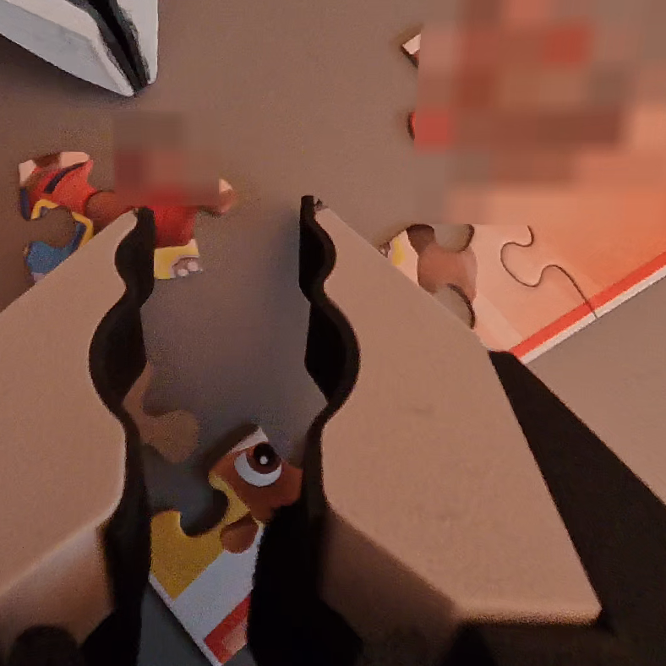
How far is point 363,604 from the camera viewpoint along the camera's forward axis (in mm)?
76

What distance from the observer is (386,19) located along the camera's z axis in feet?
0.546

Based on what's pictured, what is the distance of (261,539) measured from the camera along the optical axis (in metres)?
0.151

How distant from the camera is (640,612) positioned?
70mm

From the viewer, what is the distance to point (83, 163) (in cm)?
15.2

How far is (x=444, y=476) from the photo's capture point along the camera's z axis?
3.15 inches

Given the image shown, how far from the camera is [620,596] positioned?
0.071 m

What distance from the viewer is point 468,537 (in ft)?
0.243

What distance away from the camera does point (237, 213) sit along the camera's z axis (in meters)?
0.157
